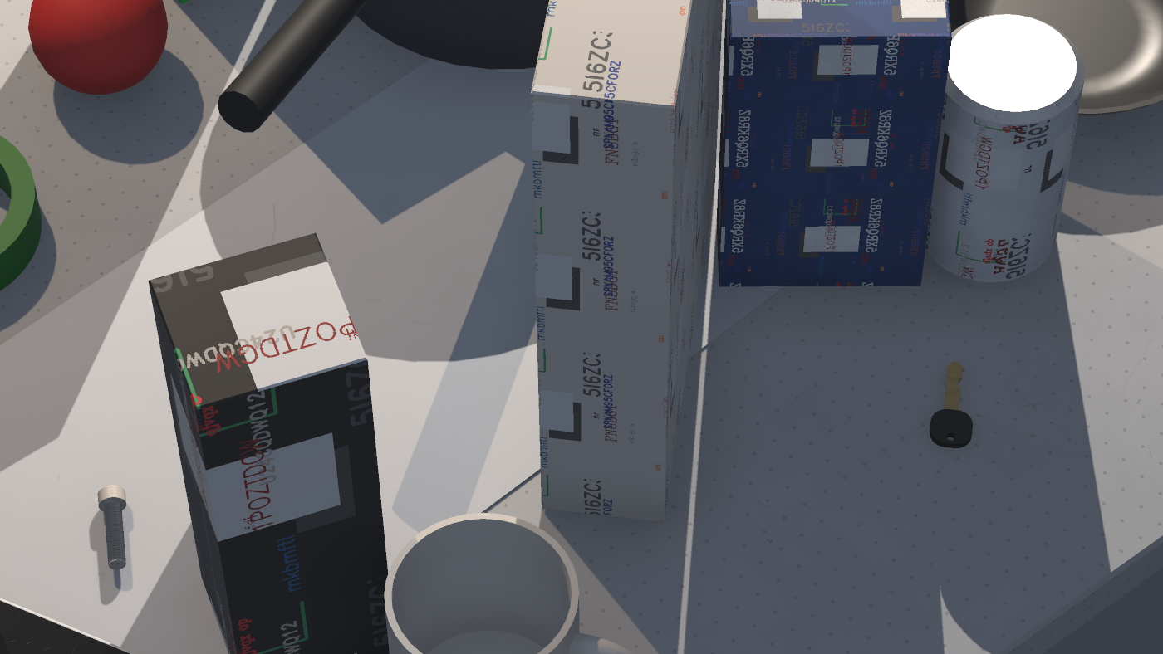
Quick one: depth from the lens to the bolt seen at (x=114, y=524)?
Approximately 1.46 m.
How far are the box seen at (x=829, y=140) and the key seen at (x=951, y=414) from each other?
Approximately 0.14 m.
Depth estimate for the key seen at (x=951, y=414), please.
Approximately 1.50 m.
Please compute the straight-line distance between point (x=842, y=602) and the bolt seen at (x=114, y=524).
Approximately 0.32 m.
